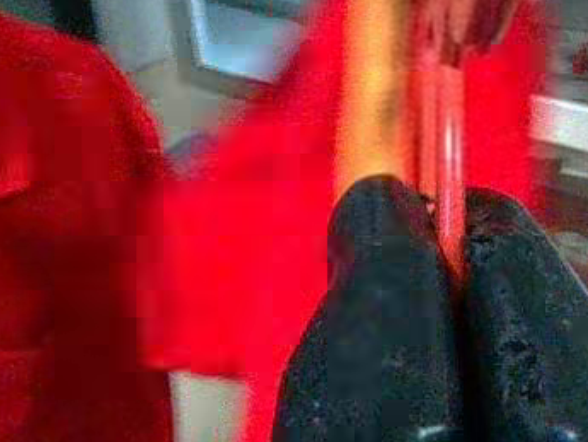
Q1. The surface at (493, 260) vs the surface at (74, 193), which is nearer the lens?
A1. the surface at (493, 260)

Q2. Depth estimate for the surface at (96, 198), please. Measure in millimetres.
A2. 448 mm

Q3. Taking depth into account, what's the distance between the surface at (96, 198) and the surface at (74, 193), in millimetres?
A3. 15 mm

Q4. Could you figure out which of the surface at (397, 212) and the surface at (21, 425) is farther away?
A4. the surface at (21, 425)

Q5. How far into the scene is the surface at (80, 236), counting from the camera, in millimetres?
A5. 452 mm

Q6. Camera-to-surface at (537, 260) range, in millimetres?
A6. 71 mm

